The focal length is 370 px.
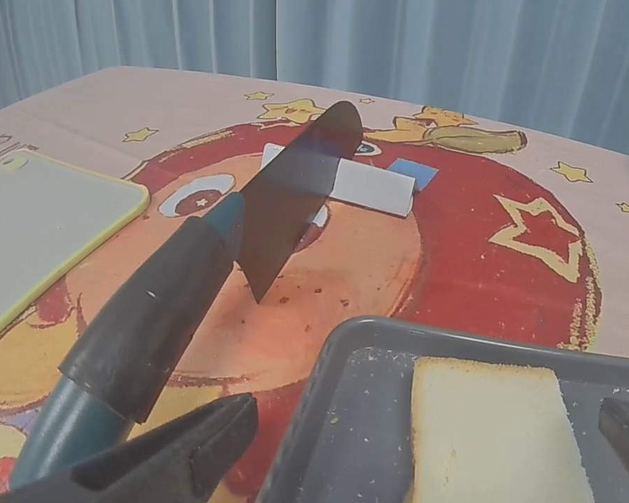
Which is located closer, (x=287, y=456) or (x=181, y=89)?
(x=287, y=456)

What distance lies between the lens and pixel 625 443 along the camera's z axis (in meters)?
0.063

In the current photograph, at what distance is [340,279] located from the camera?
7.53 inches

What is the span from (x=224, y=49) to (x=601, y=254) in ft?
3.979

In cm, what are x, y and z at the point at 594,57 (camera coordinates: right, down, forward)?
(57.5, -42.7, 56.3)

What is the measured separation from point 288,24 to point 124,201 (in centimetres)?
86.1

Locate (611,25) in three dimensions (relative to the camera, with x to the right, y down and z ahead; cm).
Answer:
(59.0, -48.5, 50.7)

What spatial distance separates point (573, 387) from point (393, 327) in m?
0.081

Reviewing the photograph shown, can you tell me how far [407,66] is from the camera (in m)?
0.834

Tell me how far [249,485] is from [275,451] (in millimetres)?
15

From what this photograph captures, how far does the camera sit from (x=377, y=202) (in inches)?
9.24

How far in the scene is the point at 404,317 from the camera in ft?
0.547

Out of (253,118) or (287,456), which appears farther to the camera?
(253,118)

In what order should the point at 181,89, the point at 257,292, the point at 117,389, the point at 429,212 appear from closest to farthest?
the point at 117,389
the point at 257,292
the point at 429,212
the point at 181,89

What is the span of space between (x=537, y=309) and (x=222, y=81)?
517 millimetres

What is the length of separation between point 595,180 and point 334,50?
2.758 feet

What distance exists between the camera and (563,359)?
12.3 cm

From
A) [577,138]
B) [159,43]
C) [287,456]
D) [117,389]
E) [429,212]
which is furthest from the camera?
[159,43]

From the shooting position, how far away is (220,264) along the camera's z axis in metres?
0.124

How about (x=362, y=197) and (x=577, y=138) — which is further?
(x=577, y=138)

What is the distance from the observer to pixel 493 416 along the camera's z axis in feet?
0.336

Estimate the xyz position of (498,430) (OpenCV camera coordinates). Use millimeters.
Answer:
(54, 58, 99)

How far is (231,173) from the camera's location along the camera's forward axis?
290 millimetres
